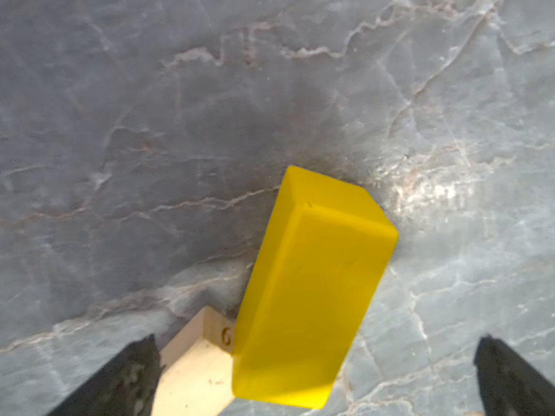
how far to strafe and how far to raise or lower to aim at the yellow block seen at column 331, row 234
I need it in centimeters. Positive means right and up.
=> (0.6, 3.7)
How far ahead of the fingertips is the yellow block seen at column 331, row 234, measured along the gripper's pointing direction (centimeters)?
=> 0.5
